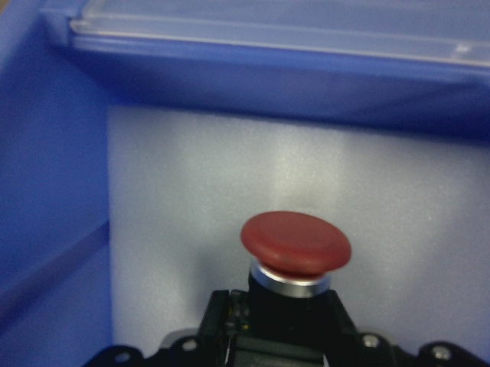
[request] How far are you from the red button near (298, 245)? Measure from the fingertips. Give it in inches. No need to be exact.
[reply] 2 in.
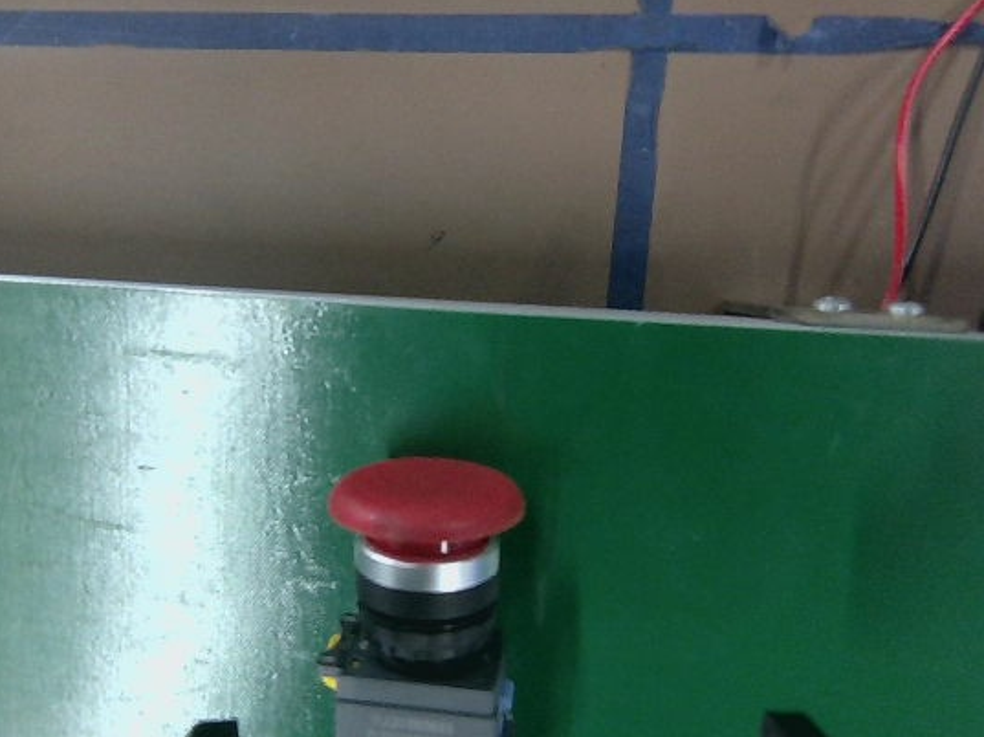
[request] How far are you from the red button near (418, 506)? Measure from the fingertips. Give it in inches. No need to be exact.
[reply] 2 in.
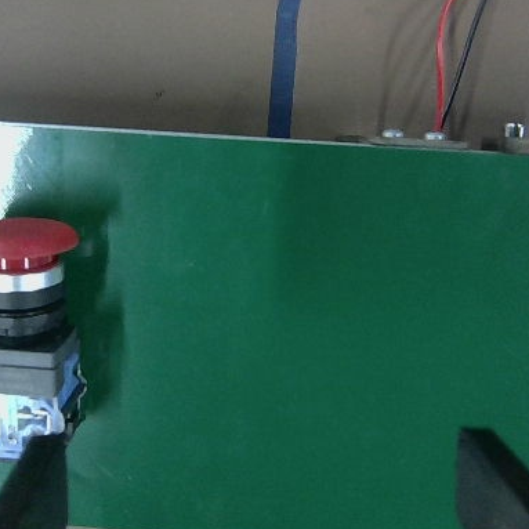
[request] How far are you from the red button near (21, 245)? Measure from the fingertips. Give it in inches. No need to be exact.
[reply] 4 in.
